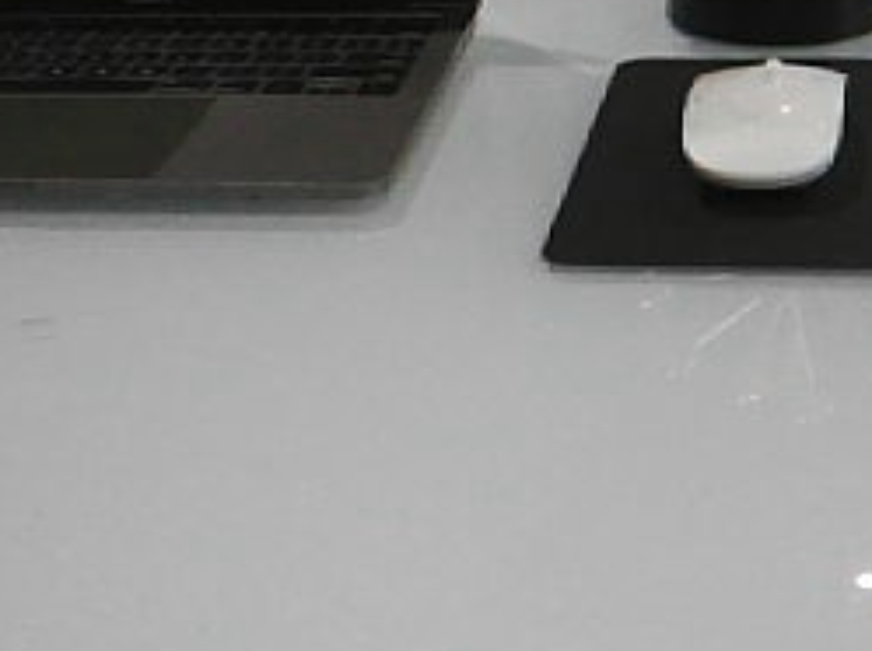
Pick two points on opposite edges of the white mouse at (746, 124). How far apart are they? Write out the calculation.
True size ≈ 5.7 cm
Edge pixels: (684, 124), (842, 124)
Size in the image = 842 − 684 = 158 px
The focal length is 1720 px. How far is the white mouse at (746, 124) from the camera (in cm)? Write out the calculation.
Depth = focal length × true size ÷ size in the image = 1720 × 5.7 ÷ 158 = 62.1 cm
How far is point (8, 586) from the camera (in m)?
0.43
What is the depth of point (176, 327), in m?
0.54
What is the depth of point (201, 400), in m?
0.50
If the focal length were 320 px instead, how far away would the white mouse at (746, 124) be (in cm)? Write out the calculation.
Depth = focal length × true size ÷ size in the image = 320 × 5.7 ÷ 158 = 11.5 cm
